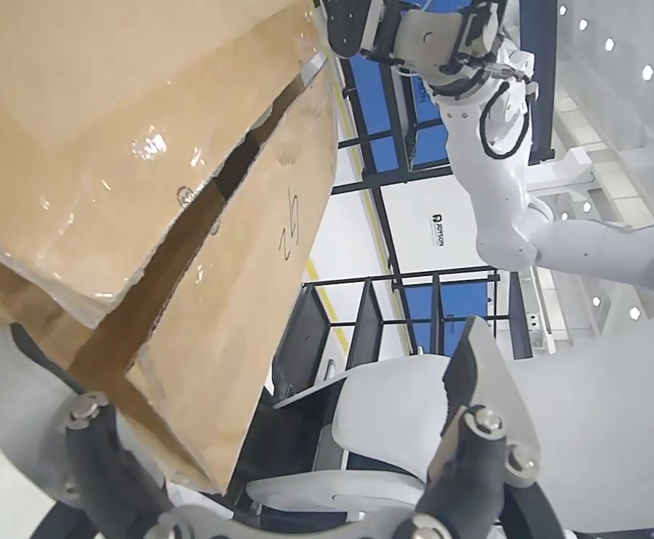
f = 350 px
(1) Please tell me the depth of the surface at (644, 527) as seen from the camera.
Solution: About 315mm
(2) For the log: distance between the surface at (329, 233) and the surface at (545, 537)?
Solution: About 2597mm
(3) Does the camera see the surface at (416, 226) from a shorter distance than the surface at (545, 537)? True or false?
Solution: False
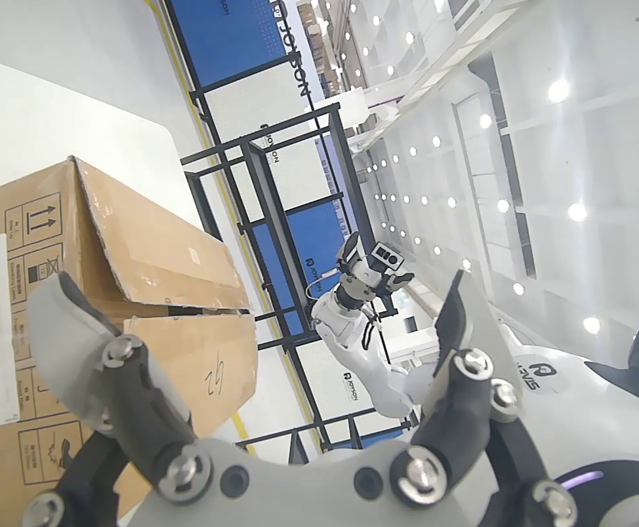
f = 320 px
(4) Please tell me the depth of the surface at (606, 16) as seen from the camera.
Solution: About 3108mm
(5) For the log: distance between the surface at (615, 115) and the surface at (269, 9)?
Solution: About 3801mm
(6) Does the camera see the surface at (615, 115) from a shorter distance than the surface at (269, 9)? True or false?
Solution: False
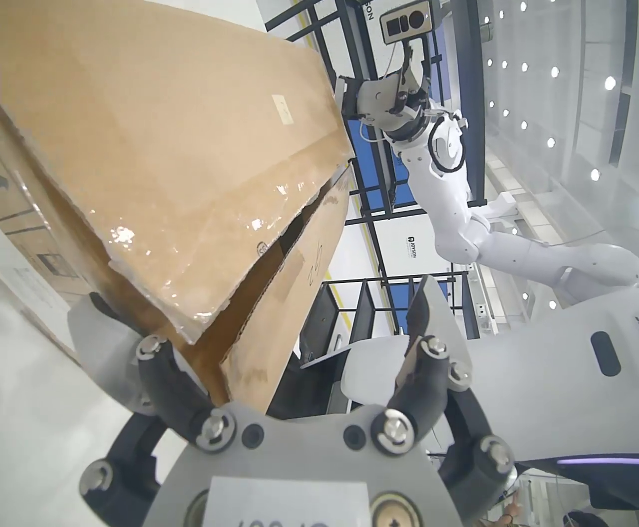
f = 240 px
(7) Please tell me the depth of the surface at (163, 360) as seen from the camera.
Solution: About 71mm
(8) For the log: distance between the surface at (544, 124) and the surface at (528, 202)?
Solution: About 1352mm
